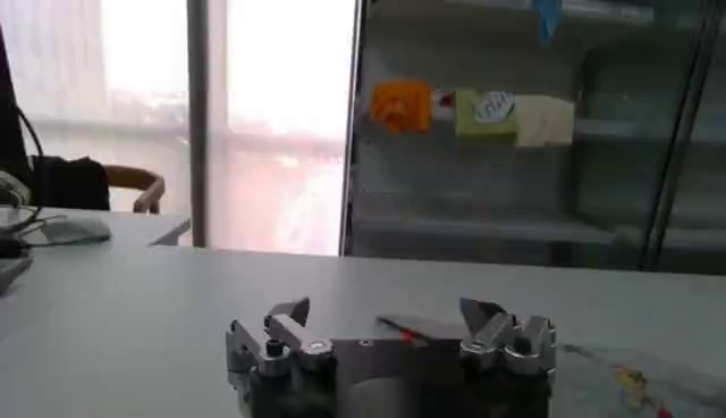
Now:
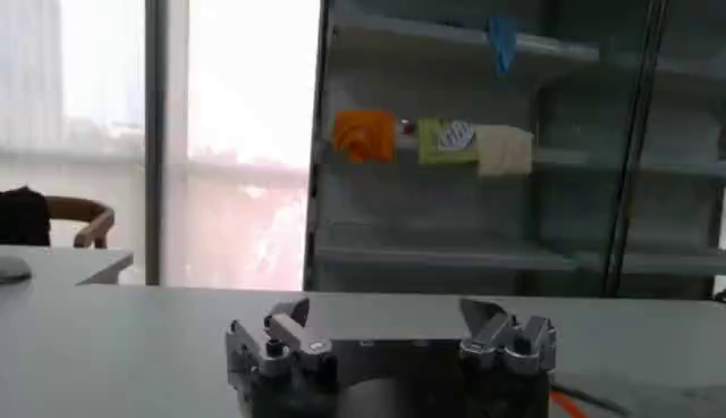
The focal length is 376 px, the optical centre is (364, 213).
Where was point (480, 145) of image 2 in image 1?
[519, 117]
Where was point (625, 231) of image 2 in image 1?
[670, 204]
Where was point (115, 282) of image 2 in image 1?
[176, 244]
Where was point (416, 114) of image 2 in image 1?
[456, 84]
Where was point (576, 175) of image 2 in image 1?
[620, 147]
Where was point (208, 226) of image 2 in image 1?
[248, 194]
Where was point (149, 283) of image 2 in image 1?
[196, 244]
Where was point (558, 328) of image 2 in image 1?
[591, 298]
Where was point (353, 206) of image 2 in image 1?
[388, 176]
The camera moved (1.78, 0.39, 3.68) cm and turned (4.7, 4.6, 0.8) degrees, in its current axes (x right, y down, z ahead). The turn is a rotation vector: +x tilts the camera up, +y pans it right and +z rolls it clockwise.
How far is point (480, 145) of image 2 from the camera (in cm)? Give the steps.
Match in image 1: (519, 117)
Lens distortion: small
Without the rotation = (519, 117) rotated by (-4.7, -4.6, -0.8) degrees = (481, 150)
Shift in y = 150 - 145 = 5 px, too small to triangulate
Depth: about 117.3 cm
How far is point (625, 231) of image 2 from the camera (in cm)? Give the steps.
Match in image 1: (670, 204)
Lens distortion: small
Without the rotation = (670, 204) rotated by (-4.7, -4.6, -0.8) degrees = (623, 231)
Shift in x = 623 - 625 = -2 px, too small to triangulate
Depth: about 116.3 cm
